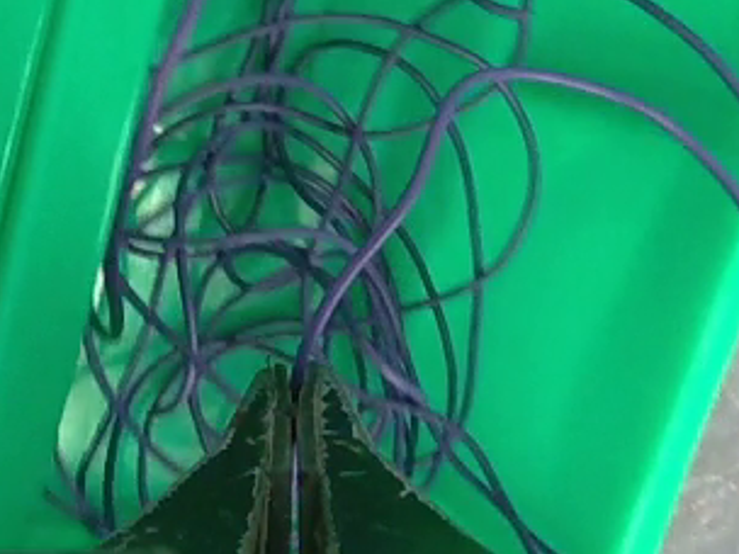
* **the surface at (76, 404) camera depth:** 19 cm
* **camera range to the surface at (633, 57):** 17 cm
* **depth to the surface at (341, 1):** 19 cm
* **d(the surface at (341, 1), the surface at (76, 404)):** 10 cm
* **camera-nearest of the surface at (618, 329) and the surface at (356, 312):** The surface at (618, 329)
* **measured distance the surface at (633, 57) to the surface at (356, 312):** 7 cm
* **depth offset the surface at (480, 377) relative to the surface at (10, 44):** 10 cm
